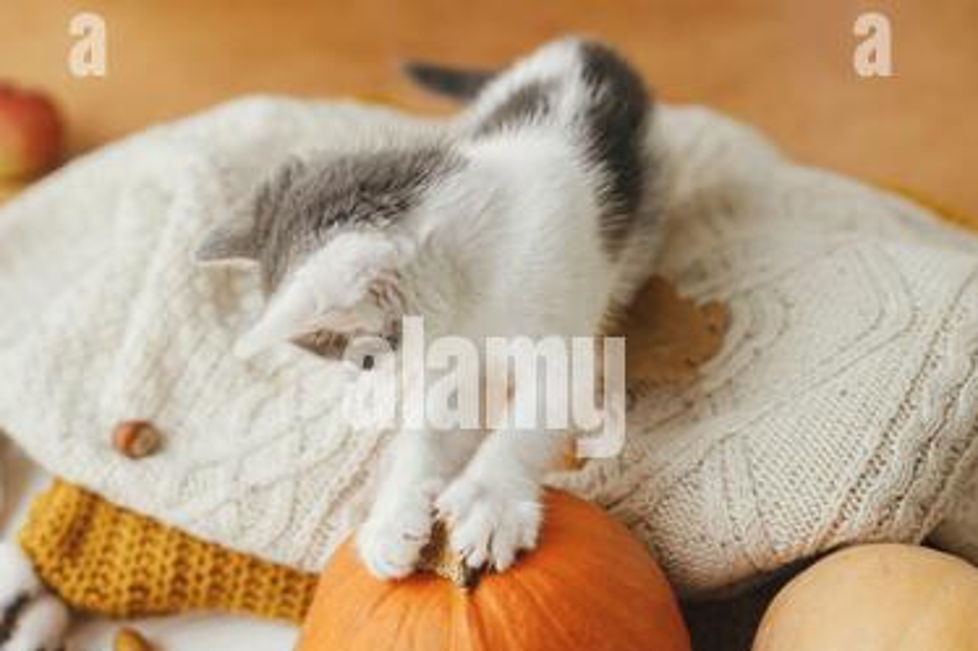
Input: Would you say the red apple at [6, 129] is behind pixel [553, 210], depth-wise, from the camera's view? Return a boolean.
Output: true
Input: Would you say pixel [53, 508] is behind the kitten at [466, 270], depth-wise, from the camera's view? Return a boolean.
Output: true
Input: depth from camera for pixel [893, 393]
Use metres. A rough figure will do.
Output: 0.68 m
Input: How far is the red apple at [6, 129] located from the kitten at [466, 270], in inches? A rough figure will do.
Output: 20 in
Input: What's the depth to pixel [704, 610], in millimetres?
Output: 733 mm
